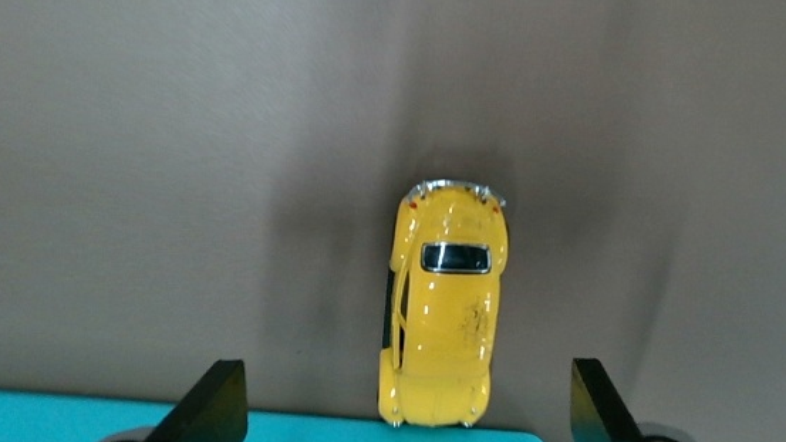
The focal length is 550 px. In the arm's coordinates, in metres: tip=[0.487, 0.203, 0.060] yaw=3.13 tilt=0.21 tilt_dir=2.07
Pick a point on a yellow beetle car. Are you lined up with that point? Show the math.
Yellow beetle car: at (448, 256)
Going straight down, the gripper lands at: (405, 305)
Offset right in the picture ≈ 0.016 m
Offset up in the picture ≈ 0.018 m
Picture right, in the arm's axes = (cos(yaw), sin(yaw)) = (cos(3.13), sin(3.13)) = (-1.000, 0.012)
Picture up, in the arm's axes = (-sin(yaw), cos(yaw)) = (-0.012, -1.000)
Move = offset right × picture right + offset up × picture up = 0.016 × (-1.000, 0.012) + 0.018 × (-0.012, -1.000) = (-0.016, -0.018) m
Goal = tip + move = (0.487, 0.203) + (-0.016, -0.018) = (0.471, 0.185) m
Distance to move = √((-0.016)² + (-0.018)²) = 0.024 m
Lined up (within 0.02 m)? 0.024 ≥ 0.02, so no
